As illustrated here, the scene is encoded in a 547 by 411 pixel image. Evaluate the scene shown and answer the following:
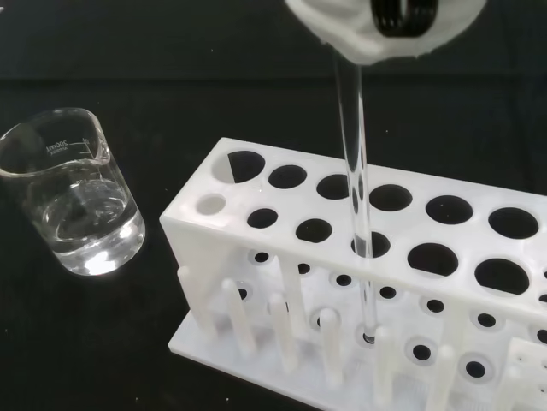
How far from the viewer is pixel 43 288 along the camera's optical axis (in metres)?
0.371

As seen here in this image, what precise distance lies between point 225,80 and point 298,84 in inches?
3.08

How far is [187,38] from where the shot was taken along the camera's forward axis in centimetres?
60.9

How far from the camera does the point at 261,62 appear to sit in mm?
547

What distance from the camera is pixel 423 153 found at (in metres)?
0.415

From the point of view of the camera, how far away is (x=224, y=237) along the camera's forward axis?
0.868 feet

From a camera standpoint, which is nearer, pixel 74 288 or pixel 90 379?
pixel 90 379

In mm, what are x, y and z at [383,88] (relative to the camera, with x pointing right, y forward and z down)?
(99, 485, -109)

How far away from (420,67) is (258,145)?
26.0cm

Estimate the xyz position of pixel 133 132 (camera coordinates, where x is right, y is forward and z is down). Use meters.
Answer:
(-0.133, 0.491, -0.069)

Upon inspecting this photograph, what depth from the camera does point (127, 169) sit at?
0.454 m

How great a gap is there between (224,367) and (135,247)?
0.397 feet

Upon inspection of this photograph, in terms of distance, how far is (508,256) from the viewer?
0.230 m

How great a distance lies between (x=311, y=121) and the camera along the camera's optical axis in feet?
1.528

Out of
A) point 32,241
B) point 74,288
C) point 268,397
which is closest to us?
point 268,397

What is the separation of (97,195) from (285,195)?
0.135 metres

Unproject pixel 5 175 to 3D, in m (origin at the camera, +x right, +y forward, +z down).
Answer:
(-0.156, 0.305, -0.018)

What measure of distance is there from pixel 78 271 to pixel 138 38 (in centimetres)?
35.6

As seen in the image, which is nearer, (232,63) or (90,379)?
(90,379)

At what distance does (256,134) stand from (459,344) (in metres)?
0.276

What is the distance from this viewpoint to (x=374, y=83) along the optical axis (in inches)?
19.37

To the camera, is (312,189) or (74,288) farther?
(74,288)

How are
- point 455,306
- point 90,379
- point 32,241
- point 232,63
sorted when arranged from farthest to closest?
point 232,63 > point 32,241 > point 90,379 > point 455,306
